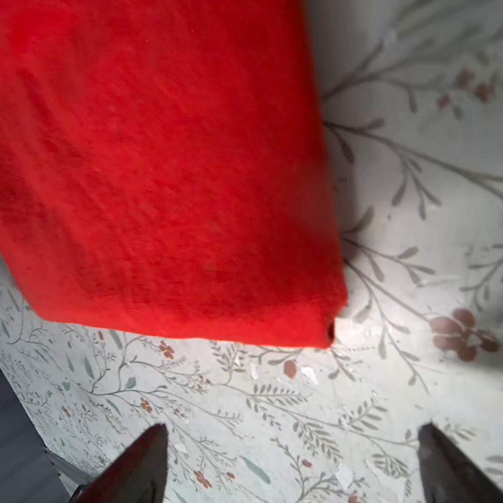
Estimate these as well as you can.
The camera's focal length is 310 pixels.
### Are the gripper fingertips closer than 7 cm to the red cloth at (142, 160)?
No

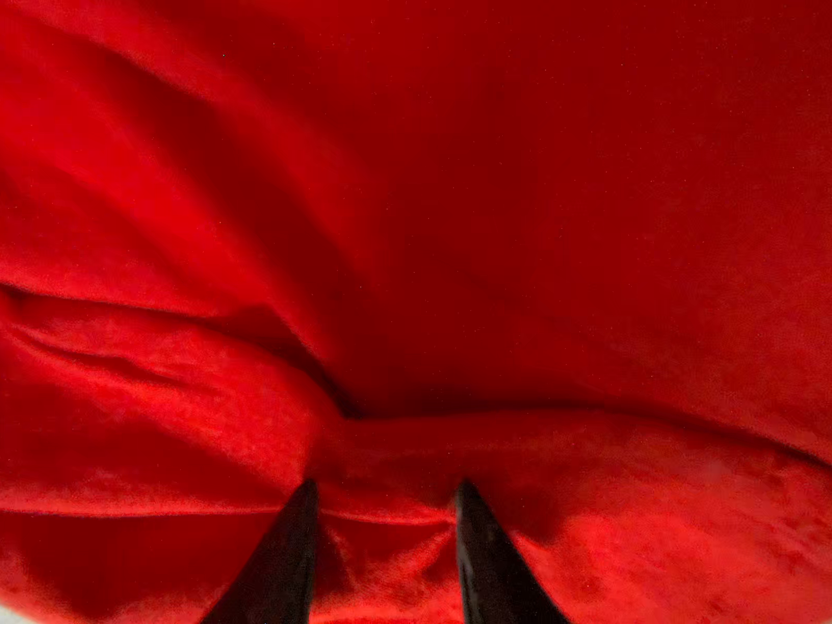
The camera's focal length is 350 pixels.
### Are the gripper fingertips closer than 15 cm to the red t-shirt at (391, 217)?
Yes

